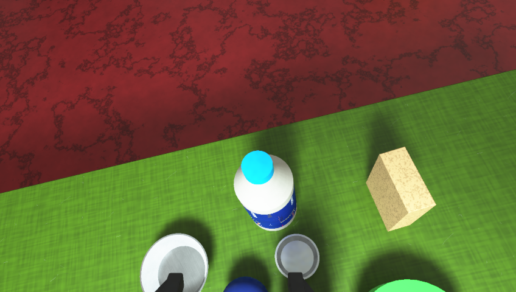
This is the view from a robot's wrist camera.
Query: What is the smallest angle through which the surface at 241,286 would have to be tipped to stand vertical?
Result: 51 deg
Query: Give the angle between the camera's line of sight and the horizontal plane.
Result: 63 deg
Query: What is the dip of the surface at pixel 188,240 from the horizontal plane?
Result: 70 deg
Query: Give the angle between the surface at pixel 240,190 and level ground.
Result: 58 deg
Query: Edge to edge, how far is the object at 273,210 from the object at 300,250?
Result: 13mm
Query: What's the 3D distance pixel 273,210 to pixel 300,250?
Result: 104mm
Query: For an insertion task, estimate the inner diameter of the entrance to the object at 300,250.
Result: 50mm
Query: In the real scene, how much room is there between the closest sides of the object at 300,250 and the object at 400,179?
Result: 90mm
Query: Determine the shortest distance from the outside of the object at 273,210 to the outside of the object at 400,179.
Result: 97mm
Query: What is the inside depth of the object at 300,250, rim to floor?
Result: 9mm
